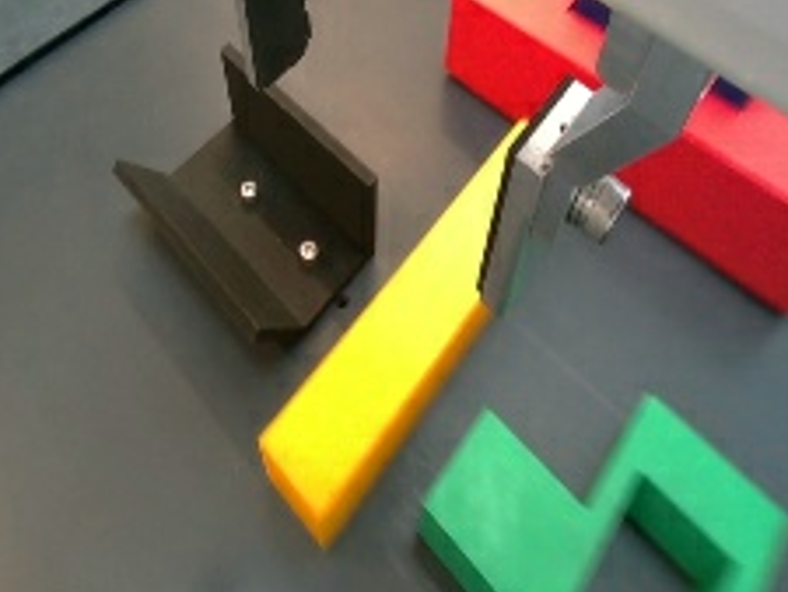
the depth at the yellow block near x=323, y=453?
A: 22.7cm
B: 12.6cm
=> A
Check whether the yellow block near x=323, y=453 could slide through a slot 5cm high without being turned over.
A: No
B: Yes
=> B
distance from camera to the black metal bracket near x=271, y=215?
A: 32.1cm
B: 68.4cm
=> A
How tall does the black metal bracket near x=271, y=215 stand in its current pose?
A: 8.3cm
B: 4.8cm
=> B
